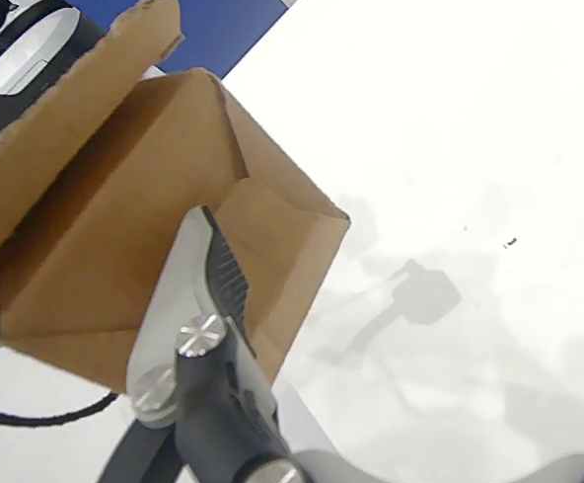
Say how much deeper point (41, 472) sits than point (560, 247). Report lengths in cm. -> 121.9 centimeters
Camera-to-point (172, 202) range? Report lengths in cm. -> 13.8 centimeters
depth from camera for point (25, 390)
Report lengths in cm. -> 174.1 centimeters
